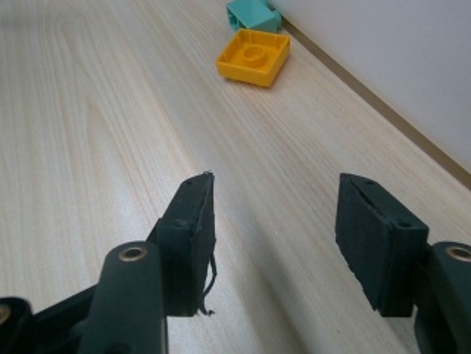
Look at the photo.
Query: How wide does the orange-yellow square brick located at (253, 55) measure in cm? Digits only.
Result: 3.4
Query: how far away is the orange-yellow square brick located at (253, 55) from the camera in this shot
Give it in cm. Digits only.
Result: 18.4
